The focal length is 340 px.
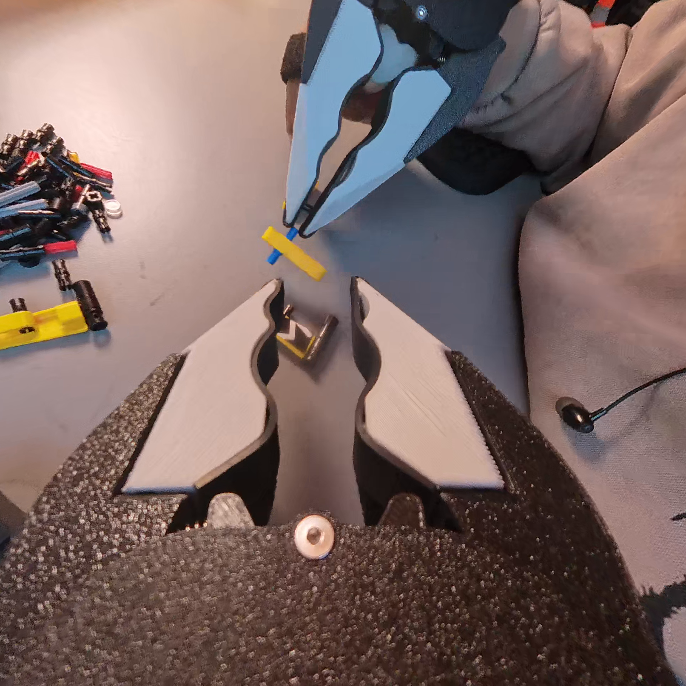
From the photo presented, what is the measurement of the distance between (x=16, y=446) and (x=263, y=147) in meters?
0.224

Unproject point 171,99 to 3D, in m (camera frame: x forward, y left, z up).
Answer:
(0.223, 0.122, 0.173)

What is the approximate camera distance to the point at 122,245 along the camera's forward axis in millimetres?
170

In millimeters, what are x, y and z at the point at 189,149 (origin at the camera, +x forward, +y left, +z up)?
(212, 102, 129)

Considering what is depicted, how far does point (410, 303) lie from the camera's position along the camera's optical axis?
0.229m

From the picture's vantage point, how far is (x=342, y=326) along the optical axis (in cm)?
20.2

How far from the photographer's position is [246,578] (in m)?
0.049

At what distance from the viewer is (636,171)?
8.81 inches

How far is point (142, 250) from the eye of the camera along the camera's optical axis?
0.568ft

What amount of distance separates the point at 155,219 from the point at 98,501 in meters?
0.170

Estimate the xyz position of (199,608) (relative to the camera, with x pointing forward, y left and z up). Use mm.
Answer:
(46, 19, -34)

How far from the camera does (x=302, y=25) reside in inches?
12.98

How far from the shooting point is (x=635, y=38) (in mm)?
253

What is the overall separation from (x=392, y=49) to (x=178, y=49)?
19.2cm

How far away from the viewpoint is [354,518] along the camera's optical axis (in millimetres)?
162

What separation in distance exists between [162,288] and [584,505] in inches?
7.11

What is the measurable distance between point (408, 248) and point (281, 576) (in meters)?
0.233

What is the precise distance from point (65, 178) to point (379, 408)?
0.668 ft
